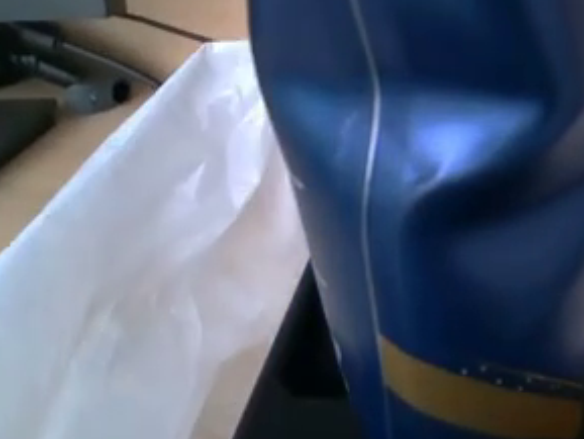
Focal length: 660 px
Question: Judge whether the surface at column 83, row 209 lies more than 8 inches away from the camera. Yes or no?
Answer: no

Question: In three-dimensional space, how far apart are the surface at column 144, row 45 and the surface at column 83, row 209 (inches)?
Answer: about 14.4 inches

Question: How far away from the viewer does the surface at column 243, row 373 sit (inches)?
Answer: about 8.0 inches

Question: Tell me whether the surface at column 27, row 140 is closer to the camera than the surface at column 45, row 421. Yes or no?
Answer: no

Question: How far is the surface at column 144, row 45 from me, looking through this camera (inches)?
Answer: about 18.8 inches

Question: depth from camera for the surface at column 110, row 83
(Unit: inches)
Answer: about 18.9 inches

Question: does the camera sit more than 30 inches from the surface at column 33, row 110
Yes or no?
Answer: no

